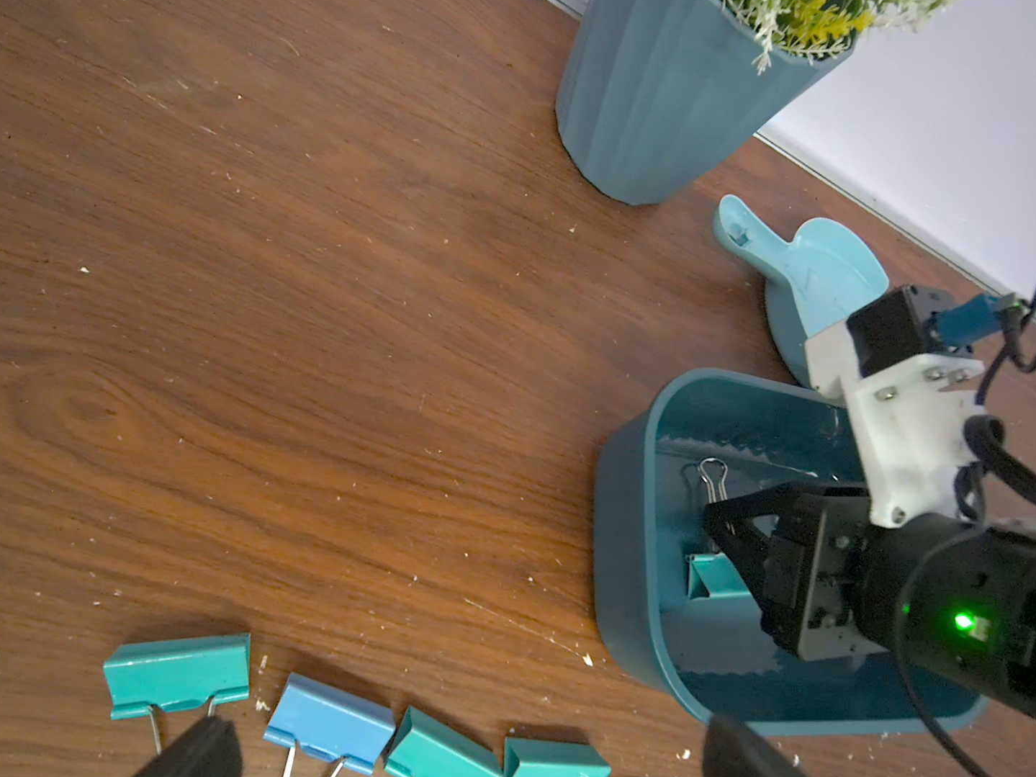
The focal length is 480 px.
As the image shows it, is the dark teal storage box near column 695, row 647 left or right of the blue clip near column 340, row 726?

right

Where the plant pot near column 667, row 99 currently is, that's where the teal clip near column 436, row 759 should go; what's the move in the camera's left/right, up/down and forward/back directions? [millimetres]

123 right, then 313 up, then 38 forward

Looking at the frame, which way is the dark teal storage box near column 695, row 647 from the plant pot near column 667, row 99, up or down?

down

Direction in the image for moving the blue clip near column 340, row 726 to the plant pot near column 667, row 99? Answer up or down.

up

